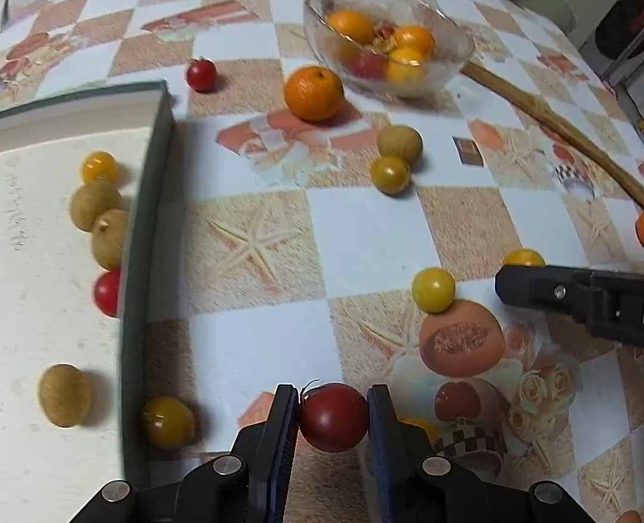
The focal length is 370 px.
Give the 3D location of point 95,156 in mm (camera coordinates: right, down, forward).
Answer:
(-120, -59, 164)

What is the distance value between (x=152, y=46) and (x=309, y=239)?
21.8 cm

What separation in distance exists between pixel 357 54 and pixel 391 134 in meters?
0.058

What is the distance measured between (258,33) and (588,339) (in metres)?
0.337

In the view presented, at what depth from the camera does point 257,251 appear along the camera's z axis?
18.0 cm

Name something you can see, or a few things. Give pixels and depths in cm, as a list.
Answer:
- red cherry tomato [334,417]: 10.3 cm
- white tray [31,276]: 14.9 cm

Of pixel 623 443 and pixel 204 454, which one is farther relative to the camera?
pixel 623 443

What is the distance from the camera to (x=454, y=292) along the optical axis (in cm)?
17.2

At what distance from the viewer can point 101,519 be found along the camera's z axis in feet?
0.165

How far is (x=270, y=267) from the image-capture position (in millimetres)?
177

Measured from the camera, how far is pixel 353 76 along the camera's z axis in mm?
224

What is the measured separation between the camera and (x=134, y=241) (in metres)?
0.140

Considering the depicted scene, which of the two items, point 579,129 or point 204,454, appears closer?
point 204,454

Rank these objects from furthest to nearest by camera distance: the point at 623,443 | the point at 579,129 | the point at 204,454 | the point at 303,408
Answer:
the point at 579,129
the point at 623,443
the point at 204,454
the point at 303,408

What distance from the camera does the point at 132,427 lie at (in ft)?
0.388

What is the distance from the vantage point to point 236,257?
0.579 feet

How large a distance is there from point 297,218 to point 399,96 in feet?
0.413

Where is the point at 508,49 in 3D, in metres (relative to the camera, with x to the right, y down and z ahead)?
(0.208, -0.250, 0.334)
